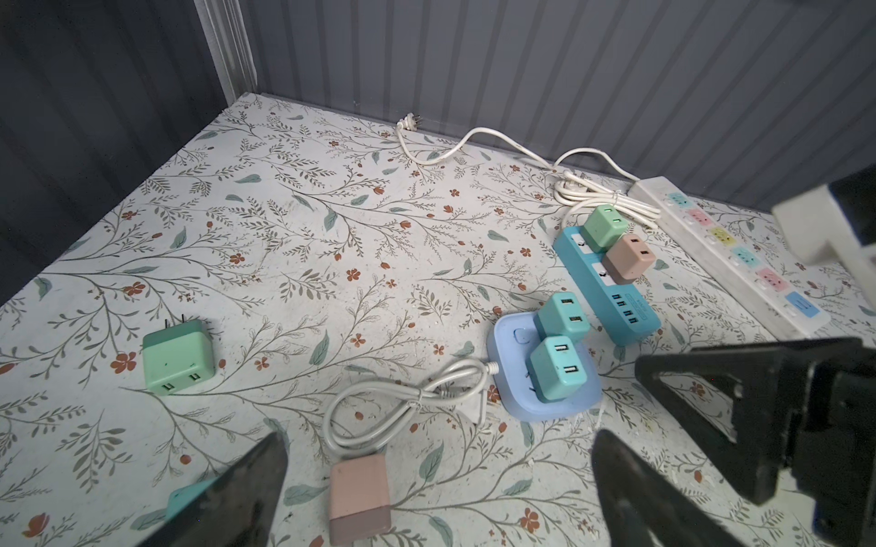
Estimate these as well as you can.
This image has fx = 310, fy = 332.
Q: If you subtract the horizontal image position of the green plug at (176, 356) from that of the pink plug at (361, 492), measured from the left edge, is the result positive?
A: yes
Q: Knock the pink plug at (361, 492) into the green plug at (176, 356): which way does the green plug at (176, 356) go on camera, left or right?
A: left
